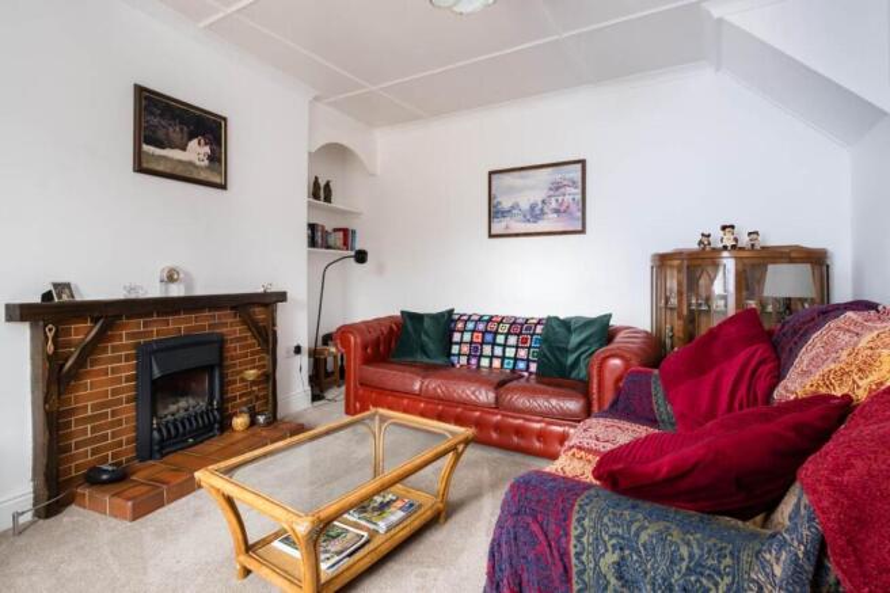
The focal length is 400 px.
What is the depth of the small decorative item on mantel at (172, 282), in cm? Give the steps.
Edges: (172, 265), (172, 296)
Real size: about 17.3 cm
Size in the image = 296 - 265 = 31 px
Depth = focal length * real size / size in the image = 400 * 17.3 / 31 = 223.2 cm
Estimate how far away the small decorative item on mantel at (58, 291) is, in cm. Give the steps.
Edges: (40, 295), (74, 291)
Real size: about 15.9 cm
Size in the image = sqrt((74 - 40)^2 + (295 - 291)^2) = 34 px
Depth = focal length * real size / size in the image = 400 * 15.9 / 34 = 187.1 cm
